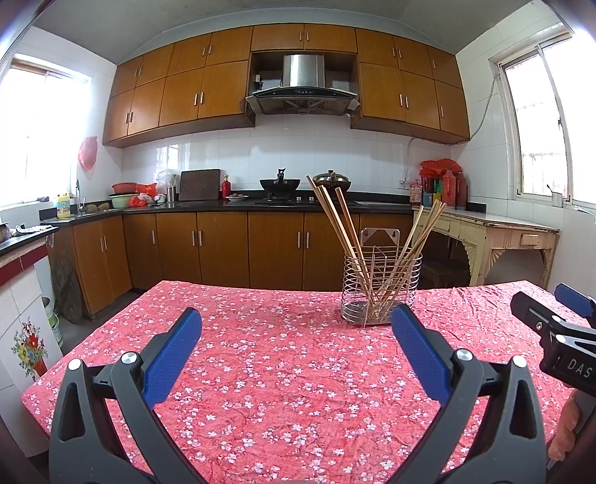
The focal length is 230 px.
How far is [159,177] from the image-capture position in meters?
1.879

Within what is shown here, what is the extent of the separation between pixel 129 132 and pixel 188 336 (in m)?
2.331

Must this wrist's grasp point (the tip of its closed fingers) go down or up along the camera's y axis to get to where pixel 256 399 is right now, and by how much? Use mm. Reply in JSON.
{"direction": "down", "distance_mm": 149}

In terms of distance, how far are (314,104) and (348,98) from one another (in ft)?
0.968

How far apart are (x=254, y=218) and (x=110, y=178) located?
1.825 m

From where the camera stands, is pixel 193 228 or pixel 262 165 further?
pixel 262 165

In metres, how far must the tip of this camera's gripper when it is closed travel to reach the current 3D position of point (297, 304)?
0.349

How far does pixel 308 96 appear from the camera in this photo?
1.441 metres

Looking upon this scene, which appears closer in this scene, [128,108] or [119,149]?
[128,108]

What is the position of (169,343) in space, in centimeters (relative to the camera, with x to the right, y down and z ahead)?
(-5.3, 4.2, 7.8)

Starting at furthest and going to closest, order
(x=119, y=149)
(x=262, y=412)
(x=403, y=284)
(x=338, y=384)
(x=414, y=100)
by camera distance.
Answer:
(x=119, y=149) → (x=414, y=100) → (x=403, y=284) → (x=338, y=384) → (x=262, y=412)

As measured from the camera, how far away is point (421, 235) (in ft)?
1.298

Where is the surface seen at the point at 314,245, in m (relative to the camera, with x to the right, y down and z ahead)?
(0.115, 0.022, 1.533)

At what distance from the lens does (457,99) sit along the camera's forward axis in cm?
143.2

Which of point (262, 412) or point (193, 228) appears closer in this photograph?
point (262, 412)

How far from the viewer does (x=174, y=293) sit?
1.516 feet

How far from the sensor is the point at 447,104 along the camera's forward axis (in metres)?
1.453

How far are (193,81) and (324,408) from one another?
7.127ft

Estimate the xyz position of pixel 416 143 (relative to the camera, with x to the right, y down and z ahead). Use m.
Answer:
(1.165, -0.971, 1.887)

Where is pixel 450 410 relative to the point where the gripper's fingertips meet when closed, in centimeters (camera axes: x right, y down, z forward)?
(4.4, 1.3, -9.0)

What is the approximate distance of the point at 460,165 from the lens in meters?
1.748

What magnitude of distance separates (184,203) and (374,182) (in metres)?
1.668

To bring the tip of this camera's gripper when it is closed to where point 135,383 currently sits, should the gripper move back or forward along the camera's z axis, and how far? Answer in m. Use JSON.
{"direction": "back", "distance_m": 0.079}

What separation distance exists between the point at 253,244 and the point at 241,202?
35.3 centimetres

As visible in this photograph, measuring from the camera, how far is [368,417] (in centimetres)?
19.1

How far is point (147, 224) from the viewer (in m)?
1.507

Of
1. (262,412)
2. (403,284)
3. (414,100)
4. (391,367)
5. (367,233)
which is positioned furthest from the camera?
(414,100)
